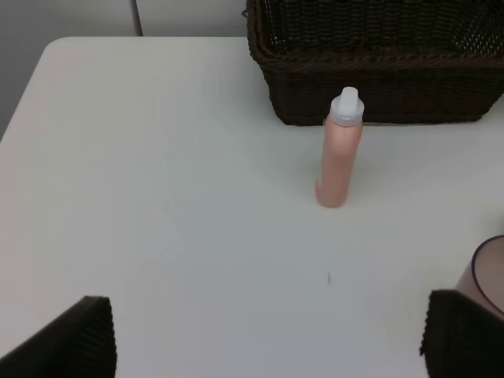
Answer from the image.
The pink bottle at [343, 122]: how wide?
27 mm
